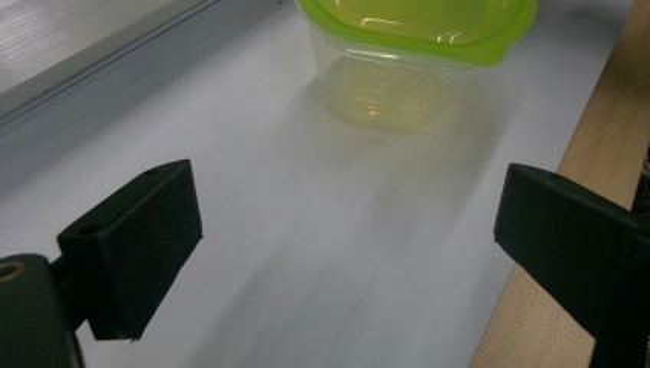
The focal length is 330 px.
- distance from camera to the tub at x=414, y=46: 12 cm
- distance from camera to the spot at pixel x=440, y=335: 13 cm
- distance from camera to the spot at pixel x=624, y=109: 21 cm
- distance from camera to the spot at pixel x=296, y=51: 21 cm
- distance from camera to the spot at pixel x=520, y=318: 14 cm
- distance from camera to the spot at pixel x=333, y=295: 13 cm
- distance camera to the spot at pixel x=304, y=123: 18 cm
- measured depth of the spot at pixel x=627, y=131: 20 cm
